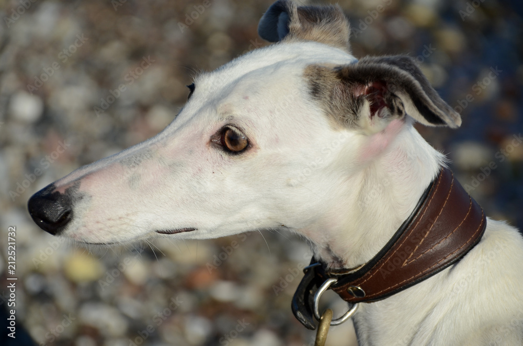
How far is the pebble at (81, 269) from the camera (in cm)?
409.8
